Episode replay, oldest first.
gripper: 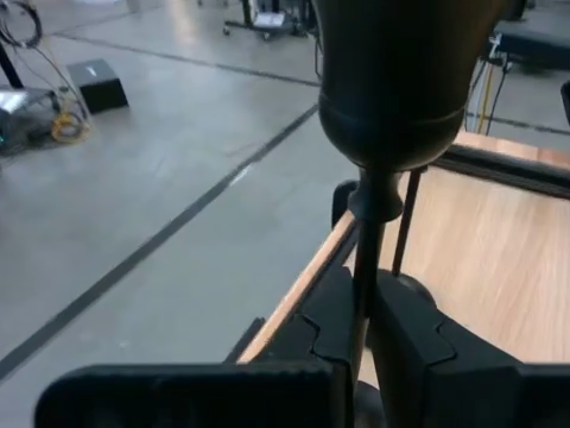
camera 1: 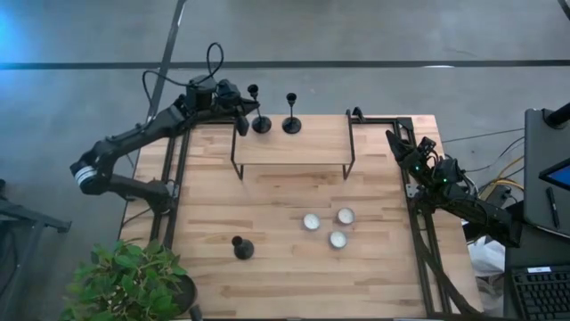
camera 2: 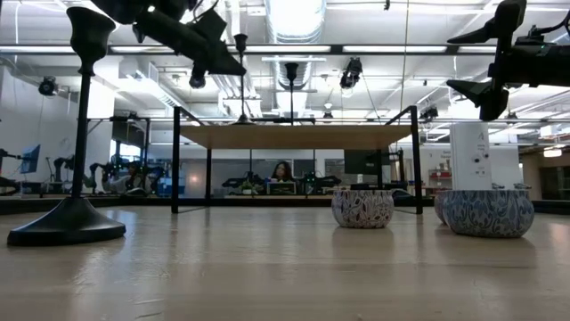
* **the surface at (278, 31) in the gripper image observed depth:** 4.11 m
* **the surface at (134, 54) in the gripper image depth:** 3.86 m
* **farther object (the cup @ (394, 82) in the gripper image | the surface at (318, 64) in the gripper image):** The surface at (318, 64) in the gripper image
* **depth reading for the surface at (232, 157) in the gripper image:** 2.34 m
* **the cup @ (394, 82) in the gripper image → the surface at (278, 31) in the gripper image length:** 4.47 m
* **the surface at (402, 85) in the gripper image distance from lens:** 0.07 m
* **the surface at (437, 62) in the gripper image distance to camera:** 0.06 m
